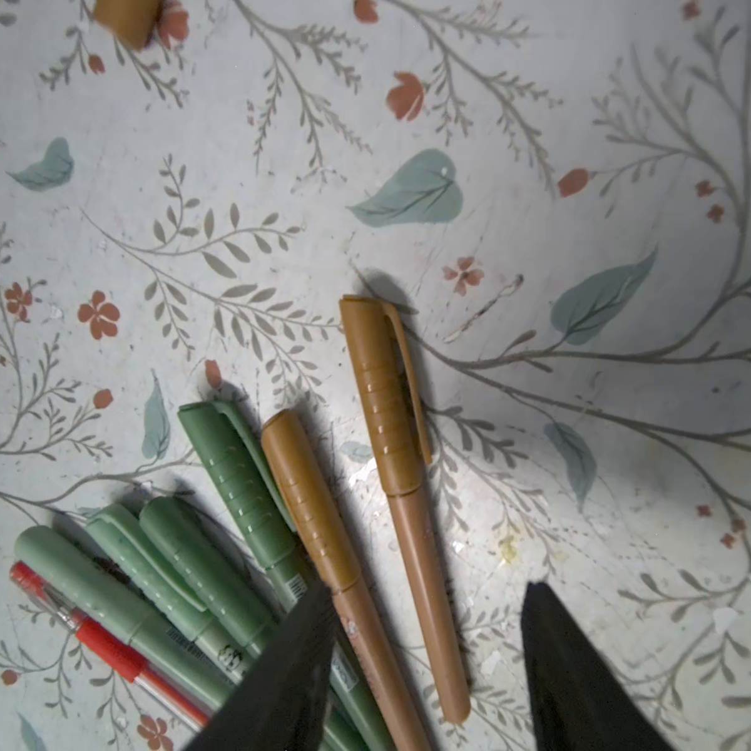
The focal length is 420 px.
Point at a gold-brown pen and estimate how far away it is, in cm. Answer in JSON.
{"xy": [372, 324], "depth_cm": 12.1}
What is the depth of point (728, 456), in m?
0.12
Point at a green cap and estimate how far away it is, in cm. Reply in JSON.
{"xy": [226, 444], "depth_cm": 14.0}
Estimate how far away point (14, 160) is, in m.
0.15
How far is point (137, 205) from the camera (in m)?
0.14
